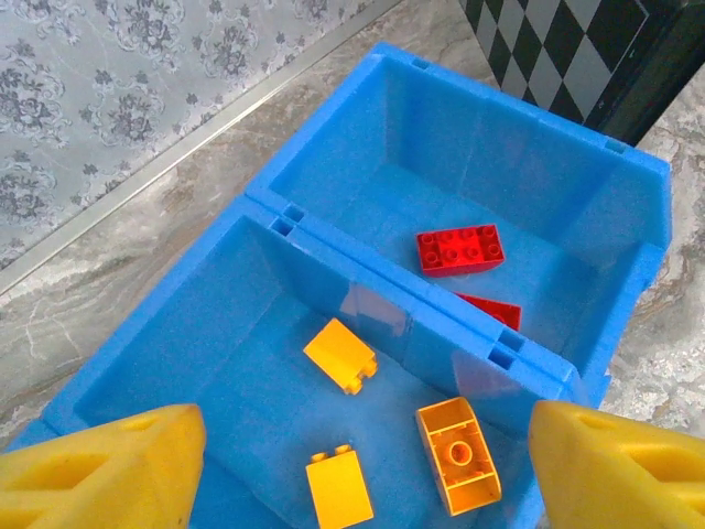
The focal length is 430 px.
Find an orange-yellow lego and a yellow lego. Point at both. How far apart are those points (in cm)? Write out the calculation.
Orange-yellow lego: pixel (466, 476), depth ≈ 25.3 cm
Yellow lego: pixel (336, 482), depth ≈ 25.8 cm
Difference across the image ≈ 7.7 cm
Depth difference = 25.8 − 25.3 = 0.5 cm
Total distance = √(difference across the image² + depth difference²) = √(7.7² + 0.5²) = 7.7 cm
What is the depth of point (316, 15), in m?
0.466
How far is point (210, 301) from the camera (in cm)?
26.5
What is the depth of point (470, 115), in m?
0.300
